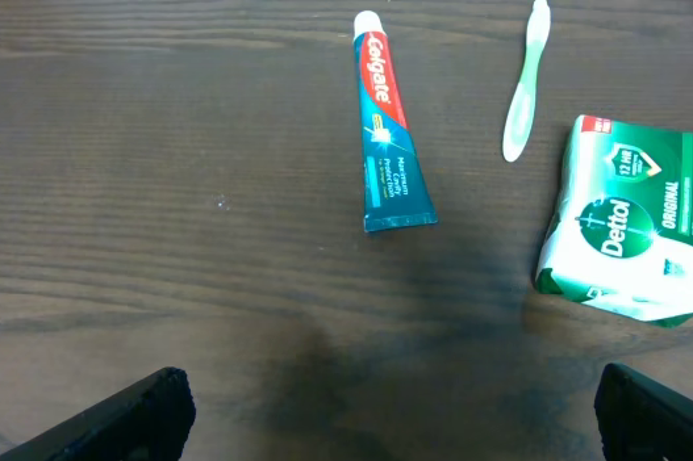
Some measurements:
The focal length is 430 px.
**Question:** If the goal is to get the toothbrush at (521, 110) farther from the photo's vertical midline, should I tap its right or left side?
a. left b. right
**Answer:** a. left

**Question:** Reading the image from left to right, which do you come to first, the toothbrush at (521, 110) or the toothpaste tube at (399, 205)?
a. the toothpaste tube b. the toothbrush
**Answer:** a. the toothpaste tube

